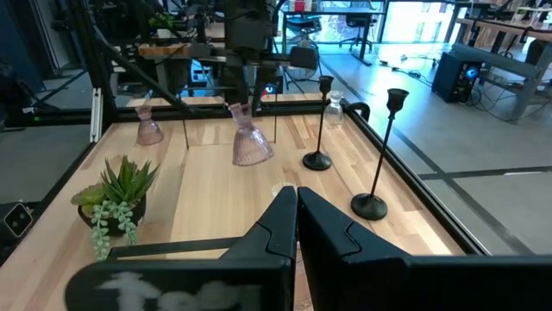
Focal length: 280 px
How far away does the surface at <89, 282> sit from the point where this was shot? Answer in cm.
I'd estimate 3.4 centimeters.
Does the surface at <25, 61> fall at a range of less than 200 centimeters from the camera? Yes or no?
No
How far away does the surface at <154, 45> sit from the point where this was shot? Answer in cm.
Looks like 167.1 centimeters.
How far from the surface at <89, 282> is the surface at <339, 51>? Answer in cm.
Just about 529.4 centimeters.
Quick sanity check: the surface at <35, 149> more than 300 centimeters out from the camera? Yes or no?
No
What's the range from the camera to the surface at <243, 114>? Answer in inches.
16.9 inches or so.
